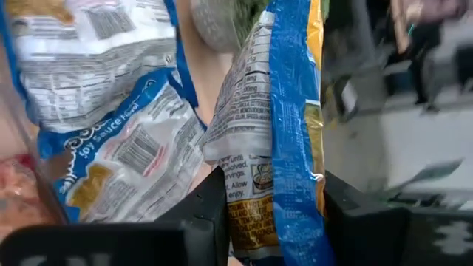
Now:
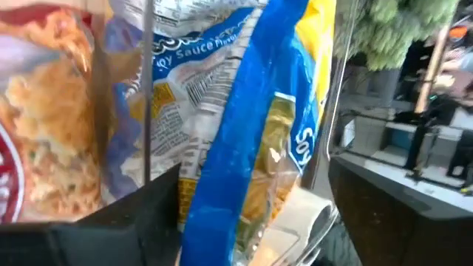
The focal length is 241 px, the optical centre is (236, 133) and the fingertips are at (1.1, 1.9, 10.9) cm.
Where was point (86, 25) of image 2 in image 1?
[24, 165]
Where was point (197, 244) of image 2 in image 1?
out of view
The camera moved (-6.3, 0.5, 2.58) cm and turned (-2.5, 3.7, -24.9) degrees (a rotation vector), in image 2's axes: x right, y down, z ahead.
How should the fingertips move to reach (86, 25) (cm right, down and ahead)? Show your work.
In image 1: (24, 165)
Lens distortion: small
With the camera's turn undone = (24, 165) rotated by (2.5, -3.7, 24.9) degrees = (3, 55)
Parallax in x = 3 − 86 = -83 px
Pixels from centre = 3 − 236 = -233 px
Depth = (focal length × move right − pixels from centre × move ahead) / parallax = (241 × (-6.3) − (-233) × 2.58) / (-83) = (-1518.3 − (-601.14)) / (-83) = -917.16 / (-83) = 11.1 cm
Right of the camera ≈ -7.0 cm
Down from the camera ≈ -5.1 cm
From the fingertips = (right, down, depth) − fingertips = (-7.0, -5.1, 11.1) − (1.1, 1.9, 10.9) = (-8.1, -7.0, 0.2) cm
Between the fingers? no
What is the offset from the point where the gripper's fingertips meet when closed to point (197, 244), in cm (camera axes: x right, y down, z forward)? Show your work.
In image 1: out of view, so can't triangulate
Estimated depth ≈ 6.8 cm
Right of the camera = (x − centre x) × depth / focal length = (197 − 236) × 6.8 / 241 = -1.1 cm
Down from the camera = (y − centre y) × depth / focal length = (244 − 133) × 6.8 / 241 = 3.1 cm
From the fingertips = (right, down, depth) − fingertips = (-1.1, 3.1, 6.8) − (1.1, 1.9, 10.9) = (-2.2, 1.2, -4.1) cm
Between the fingers? maybe
